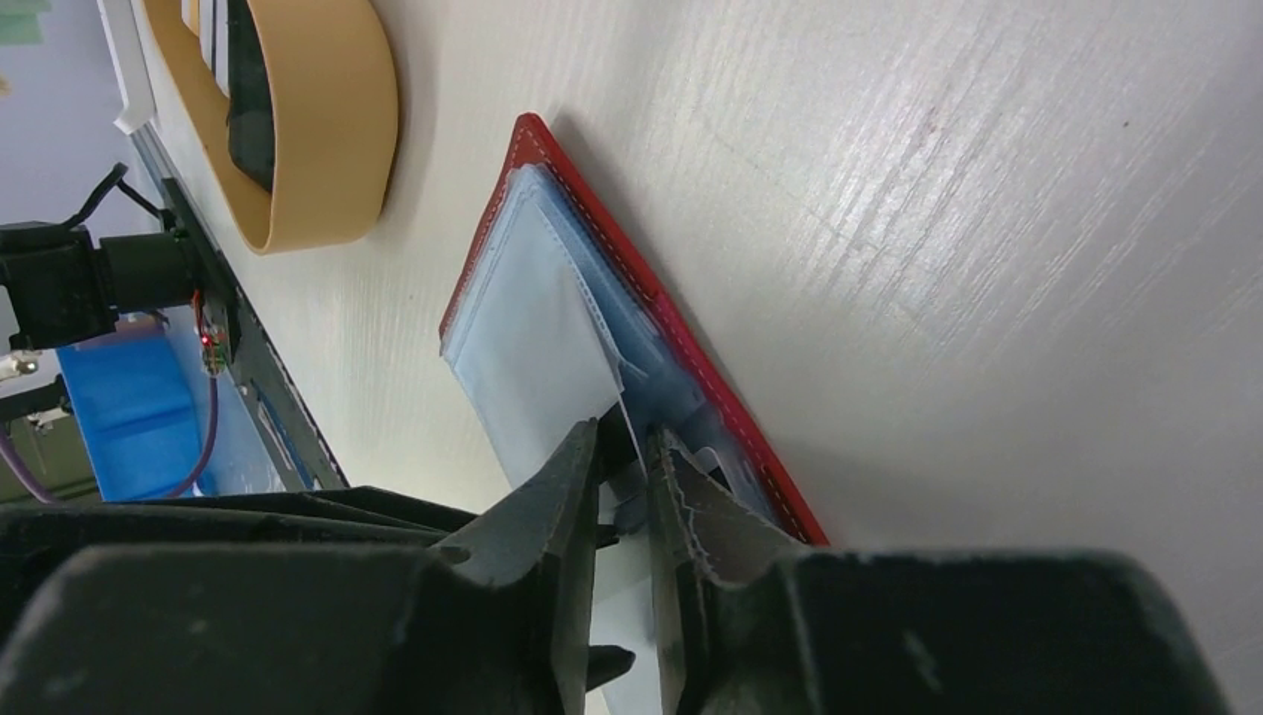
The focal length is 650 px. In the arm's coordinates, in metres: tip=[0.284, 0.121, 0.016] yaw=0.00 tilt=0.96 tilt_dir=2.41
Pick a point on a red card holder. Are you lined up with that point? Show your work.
Red card holder: pixel (532, 148)
Going straight down, the gripper lands at: (624, 431)
Gap right in the picture ≈ -0.039 m
Gap up in the picture ≈ 0.063 m
Picture right, in the arm's axes = (cos(yaw), sin(yaw)) = (cos(0.00), sin(0.00)) = (1.000, 0.000)
Picture up, in the arm's axes = (-sin(yaw), cos(yaw)) = (0.000, 1.000)
Move = gap right · picture right + gap up · picture up = -0.039 · (1.000, 0.000) + 0.063 · (0.000, 1.000) = (-0.039, 0.063) m
New position = tip + move = (0.284, 0.121) + (-0.039, 0.063) = (0.245, 0.184) m
Distance to move = √((-0.039)² + 0.063²) = 0.074 m
Lined up (within 0.02 m)? 0.074 ≥ 0.02, so no
